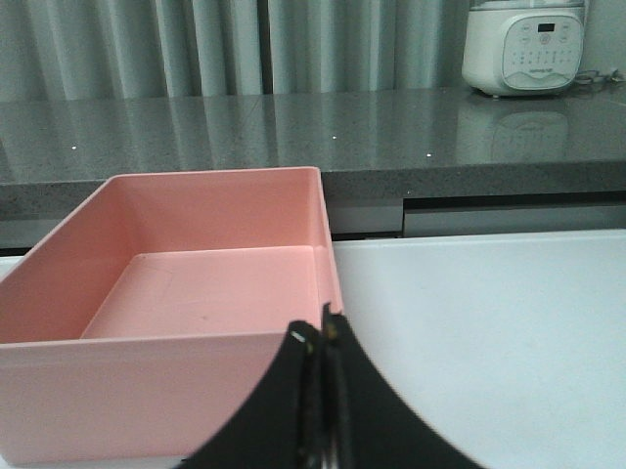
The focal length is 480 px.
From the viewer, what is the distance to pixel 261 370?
11.25 inches

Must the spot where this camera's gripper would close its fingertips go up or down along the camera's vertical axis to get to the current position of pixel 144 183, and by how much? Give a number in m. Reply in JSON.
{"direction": "up", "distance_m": 0.078}

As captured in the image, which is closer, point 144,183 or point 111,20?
point 144,183

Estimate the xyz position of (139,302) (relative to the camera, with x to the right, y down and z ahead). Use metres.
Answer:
(-0.172, 0.080, 0.489)

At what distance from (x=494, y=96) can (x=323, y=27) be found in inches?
16.02

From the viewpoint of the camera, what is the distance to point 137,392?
29.0 centimetres

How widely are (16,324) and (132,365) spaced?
13.1cm

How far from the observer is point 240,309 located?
0.470 meters

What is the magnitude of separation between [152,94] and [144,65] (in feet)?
0.220

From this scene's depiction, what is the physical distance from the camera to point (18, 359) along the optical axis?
27.4 centimetres

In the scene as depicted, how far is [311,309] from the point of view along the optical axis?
0.466 m

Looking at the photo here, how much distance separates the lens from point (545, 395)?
358mm

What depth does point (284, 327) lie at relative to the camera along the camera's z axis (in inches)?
17.37

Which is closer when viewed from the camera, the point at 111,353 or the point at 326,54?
the point at 111,353

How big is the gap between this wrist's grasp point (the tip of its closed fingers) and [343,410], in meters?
0.042

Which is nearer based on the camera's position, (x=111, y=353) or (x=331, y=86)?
(x=111, y=353)

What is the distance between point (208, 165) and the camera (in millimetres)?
615

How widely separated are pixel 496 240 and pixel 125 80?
36.25 inches

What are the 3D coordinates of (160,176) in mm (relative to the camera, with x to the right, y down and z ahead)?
(-169, -53, 548)

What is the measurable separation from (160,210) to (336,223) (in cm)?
21.5

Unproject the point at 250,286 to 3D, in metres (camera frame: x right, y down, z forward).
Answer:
(-0.063, 0.067, 0.510)

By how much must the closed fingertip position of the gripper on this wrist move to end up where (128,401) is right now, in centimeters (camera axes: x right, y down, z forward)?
(-11.2, 7.6, 17.7)

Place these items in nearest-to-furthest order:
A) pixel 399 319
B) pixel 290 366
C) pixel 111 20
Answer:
1. pixel 290 366
2. pixel 399 319
3. pixel 111 20

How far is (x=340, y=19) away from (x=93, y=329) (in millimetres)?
911

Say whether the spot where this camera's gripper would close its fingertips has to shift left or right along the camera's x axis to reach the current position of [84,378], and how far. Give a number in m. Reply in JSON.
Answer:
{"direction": "left", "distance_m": 0.134}

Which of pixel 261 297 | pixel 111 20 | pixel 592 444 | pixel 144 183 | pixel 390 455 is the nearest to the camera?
pixel 390 455

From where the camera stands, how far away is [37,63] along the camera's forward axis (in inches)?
45.67
